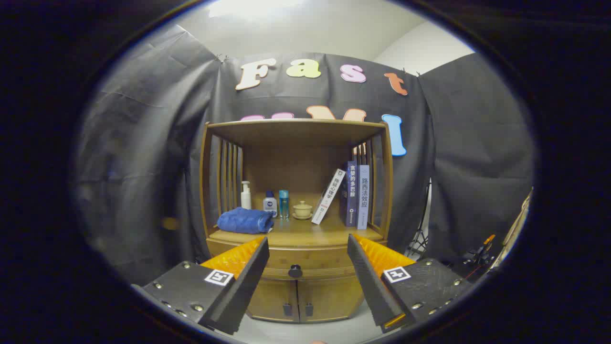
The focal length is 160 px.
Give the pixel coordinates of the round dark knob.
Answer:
[295, 271]

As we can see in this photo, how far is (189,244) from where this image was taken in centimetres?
62.2

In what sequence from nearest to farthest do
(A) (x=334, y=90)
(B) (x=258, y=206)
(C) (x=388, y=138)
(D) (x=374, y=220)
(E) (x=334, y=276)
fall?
1. (E) (x=334, y=276)
2. (C) (x=388, y=138)
3. (D) (x=374, y=220)
4. (B) (x=258, y=206)
5. (A) (x=334, y=90)

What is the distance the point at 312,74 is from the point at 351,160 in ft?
2.395

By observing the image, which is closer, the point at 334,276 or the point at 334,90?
the point at 334,276

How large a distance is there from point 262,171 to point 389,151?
556 millimetres

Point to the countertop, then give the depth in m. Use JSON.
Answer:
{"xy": [305, 229], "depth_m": 0.522}

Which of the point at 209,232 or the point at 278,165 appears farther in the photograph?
the point at 278,165

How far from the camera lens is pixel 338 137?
563mm

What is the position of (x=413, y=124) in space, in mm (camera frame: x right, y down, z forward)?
(721, -429, 848)

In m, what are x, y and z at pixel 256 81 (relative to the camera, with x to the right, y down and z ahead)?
(-0.349, -0.736, 0.801)

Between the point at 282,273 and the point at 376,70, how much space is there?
4.977 feet

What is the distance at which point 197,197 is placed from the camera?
68.4cm

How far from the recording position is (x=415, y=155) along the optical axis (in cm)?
82.8

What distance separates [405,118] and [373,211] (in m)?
0.830

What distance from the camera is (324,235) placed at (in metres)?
0.466

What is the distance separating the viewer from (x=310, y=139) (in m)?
0.587

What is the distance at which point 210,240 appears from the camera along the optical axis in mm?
361

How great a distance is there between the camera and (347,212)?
534mm
